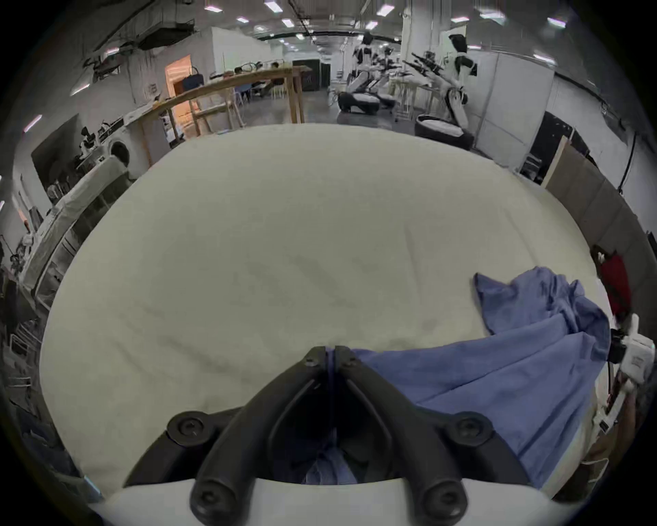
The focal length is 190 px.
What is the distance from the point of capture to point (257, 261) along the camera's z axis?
23.6 cm

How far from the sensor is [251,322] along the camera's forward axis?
0.619ft

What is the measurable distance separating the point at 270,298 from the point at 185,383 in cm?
13.7

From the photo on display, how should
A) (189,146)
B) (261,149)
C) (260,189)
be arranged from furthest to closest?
(189,146), (261,149), (260,189)

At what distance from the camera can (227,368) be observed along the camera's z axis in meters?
0.157

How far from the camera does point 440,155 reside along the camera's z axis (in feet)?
1.707

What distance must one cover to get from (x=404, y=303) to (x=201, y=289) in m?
0.245

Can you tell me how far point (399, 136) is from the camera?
60.0 cm

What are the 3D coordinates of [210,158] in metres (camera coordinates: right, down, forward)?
(-0.365, -0.325, 0.471)

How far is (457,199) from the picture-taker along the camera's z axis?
1.140ft

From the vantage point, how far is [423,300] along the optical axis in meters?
0.208

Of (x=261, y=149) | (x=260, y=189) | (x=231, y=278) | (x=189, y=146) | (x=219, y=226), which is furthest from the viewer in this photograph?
(x=189, y=146)

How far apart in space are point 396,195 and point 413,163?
0.203 meters

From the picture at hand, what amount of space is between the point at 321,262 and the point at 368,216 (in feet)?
0.375

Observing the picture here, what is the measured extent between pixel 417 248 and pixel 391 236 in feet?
0.136

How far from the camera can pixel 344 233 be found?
0.881 feet

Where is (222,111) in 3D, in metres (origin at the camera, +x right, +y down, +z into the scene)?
(-1.337, -1.923, 1.720)

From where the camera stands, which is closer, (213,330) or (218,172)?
(213,330)

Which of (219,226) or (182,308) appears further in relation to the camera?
(219,226)

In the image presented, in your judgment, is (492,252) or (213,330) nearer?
(213,330)

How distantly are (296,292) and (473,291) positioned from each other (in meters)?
0.232

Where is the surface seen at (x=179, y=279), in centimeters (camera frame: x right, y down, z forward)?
(-20.4, 2.2, 21.6)

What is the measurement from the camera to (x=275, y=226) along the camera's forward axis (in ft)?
0.904
